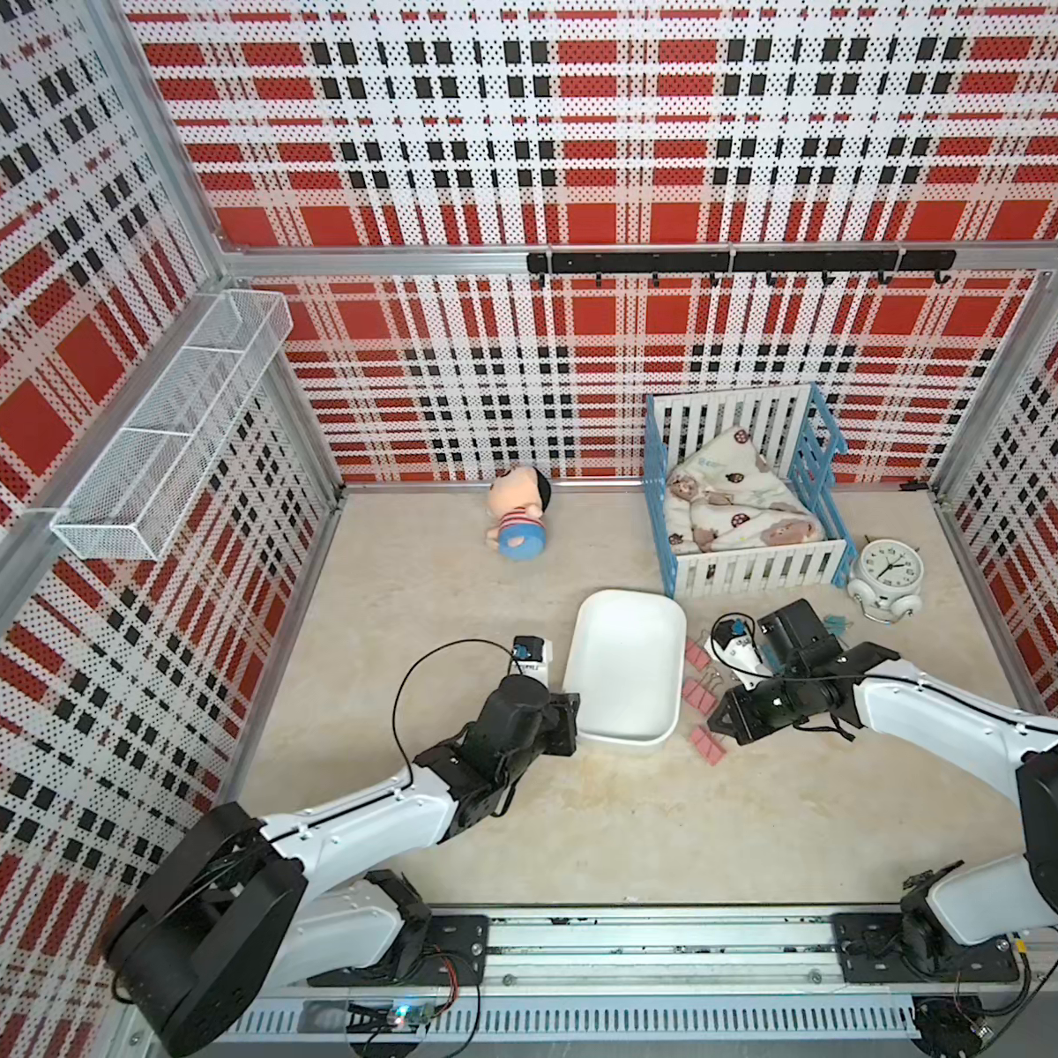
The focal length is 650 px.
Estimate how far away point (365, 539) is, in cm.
115.4
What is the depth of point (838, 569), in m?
1.06
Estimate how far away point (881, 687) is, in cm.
60.1
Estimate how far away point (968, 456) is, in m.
1.18
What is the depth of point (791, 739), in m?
0.92
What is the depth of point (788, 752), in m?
0.91
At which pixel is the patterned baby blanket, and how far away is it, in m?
(724, 496), 1.192 m
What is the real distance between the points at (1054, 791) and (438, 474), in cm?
110.7
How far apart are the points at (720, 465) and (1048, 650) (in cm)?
58.9
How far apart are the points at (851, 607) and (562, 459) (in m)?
0.60
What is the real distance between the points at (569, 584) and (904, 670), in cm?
59.7
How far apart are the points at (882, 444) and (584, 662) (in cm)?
70.5
